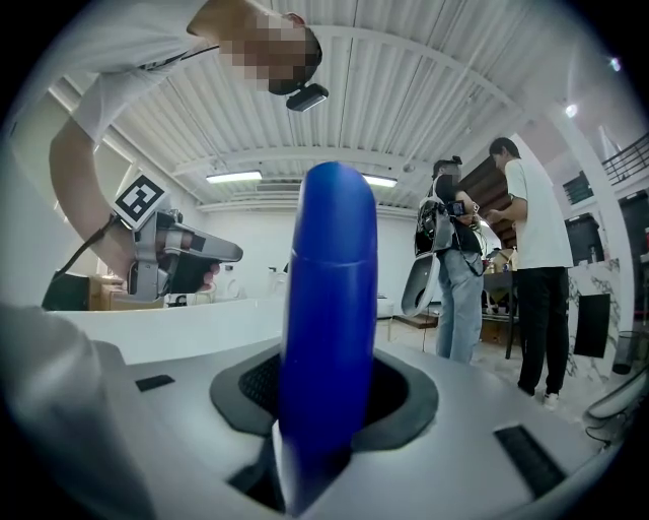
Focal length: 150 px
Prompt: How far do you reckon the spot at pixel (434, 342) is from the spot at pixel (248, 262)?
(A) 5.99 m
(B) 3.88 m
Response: B

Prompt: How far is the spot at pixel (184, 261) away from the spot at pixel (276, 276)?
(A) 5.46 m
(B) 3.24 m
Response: B

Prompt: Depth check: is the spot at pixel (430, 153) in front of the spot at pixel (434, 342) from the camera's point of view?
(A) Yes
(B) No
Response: B

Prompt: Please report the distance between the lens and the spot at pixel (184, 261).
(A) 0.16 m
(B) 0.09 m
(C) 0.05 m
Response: A

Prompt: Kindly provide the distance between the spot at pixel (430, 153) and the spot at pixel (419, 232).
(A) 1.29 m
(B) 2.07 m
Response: B

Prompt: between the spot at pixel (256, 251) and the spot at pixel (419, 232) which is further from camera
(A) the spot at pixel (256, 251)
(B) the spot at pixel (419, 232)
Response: A

